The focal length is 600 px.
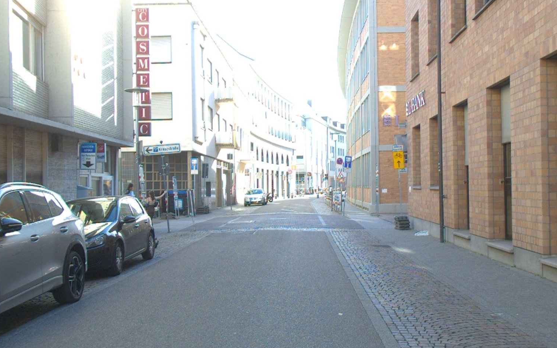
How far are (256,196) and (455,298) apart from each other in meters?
43.2

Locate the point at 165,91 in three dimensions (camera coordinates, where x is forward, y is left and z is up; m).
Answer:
(34.63, 6.48, 4.51)

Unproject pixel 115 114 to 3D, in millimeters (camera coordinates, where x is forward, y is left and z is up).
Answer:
(21854, 5893, 2039)

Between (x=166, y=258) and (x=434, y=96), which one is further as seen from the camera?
(x=434, y=96)

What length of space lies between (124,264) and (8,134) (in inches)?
183

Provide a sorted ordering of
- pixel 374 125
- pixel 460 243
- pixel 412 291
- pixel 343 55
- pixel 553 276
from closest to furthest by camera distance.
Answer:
pixel 412 291 < pixel 553 276 < pixel 460 243 < pixel 374 125 < pixel 343 55

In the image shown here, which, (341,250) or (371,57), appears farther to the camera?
(371,57)

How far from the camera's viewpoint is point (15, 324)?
7245 millimetres

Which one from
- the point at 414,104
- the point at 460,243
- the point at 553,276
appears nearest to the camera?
the point at 553,276

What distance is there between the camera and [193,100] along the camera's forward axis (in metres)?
34.7

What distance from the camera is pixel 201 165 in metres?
37.9

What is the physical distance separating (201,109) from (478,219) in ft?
78.8

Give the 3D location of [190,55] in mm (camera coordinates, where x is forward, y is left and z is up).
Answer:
(34587, 5041, 6480)

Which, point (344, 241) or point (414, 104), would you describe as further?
point (414, 104)

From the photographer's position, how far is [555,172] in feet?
32.5

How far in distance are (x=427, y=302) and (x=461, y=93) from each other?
8.33 m

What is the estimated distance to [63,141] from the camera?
17.0 metres

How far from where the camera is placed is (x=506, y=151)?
12.9 meters

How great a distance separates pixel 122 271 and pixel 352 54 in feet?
126

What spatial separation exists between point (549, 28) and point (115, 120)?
16.1m

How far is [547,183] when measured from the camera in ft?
32.5

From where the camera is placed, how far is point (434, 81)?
18.2 metres

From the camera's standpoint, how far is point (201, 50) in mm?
37188
